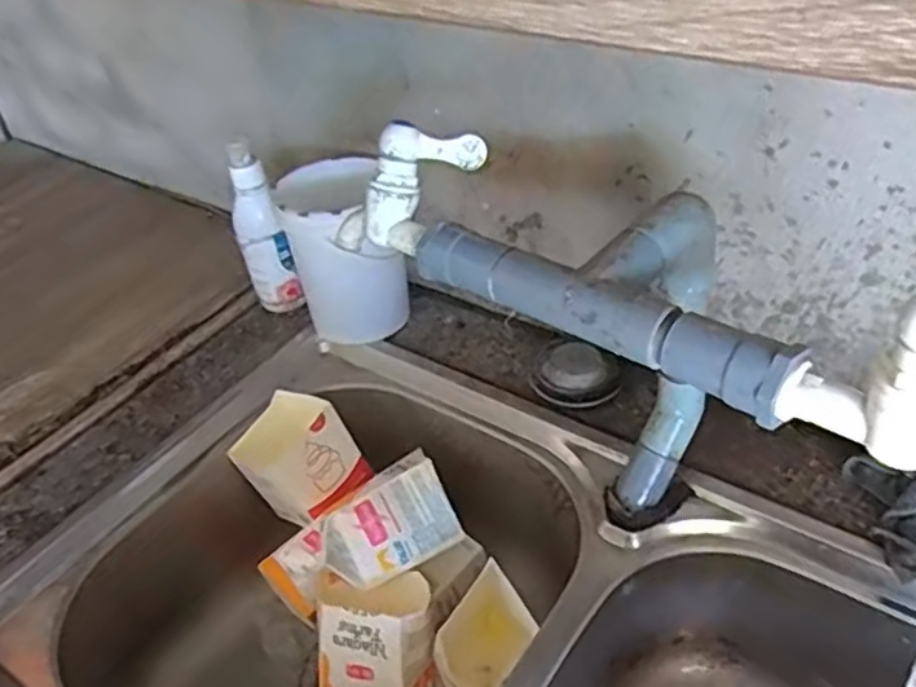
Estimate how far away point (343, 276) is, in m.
0.691
